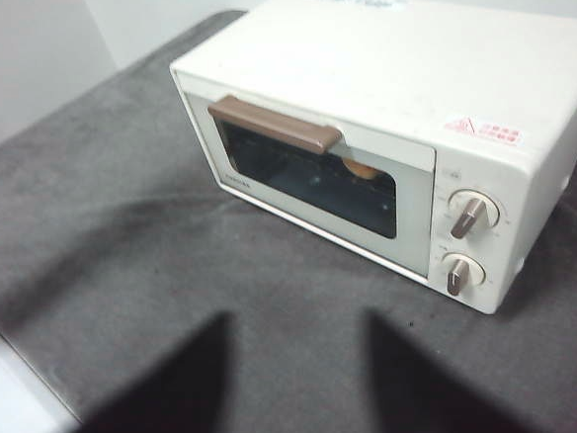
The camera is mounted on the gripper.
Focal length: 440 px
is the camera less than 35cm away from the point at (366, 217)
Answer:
Nope
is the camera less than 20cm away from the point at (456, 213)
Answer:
Nope
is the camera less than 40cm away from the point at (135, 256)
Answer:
Nope
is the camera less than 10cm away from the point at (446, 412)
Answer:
Yep
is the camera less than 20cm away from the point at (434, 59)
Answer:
Nope
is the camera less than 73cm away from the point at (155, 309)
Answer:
Yep
